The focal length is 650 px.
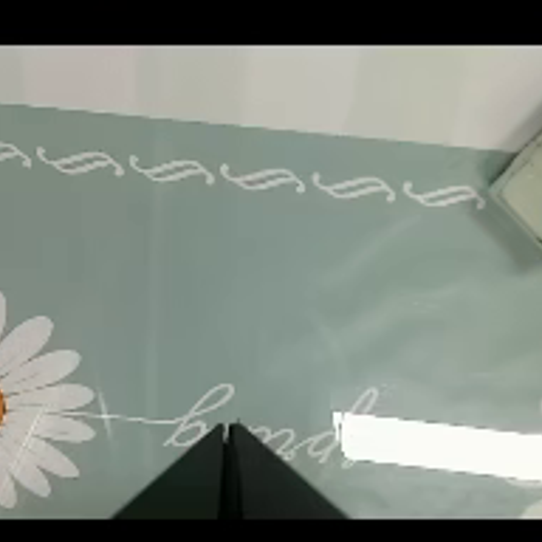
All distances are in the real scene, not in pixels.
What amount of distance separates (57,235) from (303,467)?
167 millimetres

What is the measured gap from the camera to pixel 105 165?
0.876 feet

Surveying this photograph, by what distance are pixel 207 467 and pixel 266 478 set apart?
1.6 centimetres

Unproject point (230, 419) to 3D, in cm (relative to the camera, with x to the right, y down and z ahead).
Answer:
(-2.0, 7.4, 31.7)

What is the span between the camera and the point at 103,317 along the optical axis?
0.295m

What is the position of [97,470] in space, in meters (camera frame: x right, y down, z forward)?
(-0.090, 0.104, 0.325)

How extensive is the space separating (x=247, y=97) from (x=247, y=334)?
10.7cm

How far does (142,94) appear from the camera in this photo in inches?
10.11

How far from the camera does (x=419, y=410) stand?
1.048 feet

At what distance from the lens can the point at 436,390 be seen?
12.43 inches

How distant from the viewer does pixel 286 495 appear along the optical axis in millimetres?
140

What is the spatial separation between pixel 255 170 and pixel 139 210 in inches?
2.05

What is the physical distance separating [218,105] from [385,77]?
6.5 cm

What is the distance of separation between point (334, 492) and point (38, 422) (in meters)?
0.157

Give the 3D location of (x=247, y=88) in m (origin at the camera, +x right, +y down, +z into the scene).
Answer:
(-0.010, -0.071, 0.258)

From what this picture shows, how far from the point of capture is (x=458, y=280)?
11.68 inches

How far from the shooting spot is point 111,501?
33.2cm

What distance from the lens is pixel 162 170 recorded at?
0.884 ft
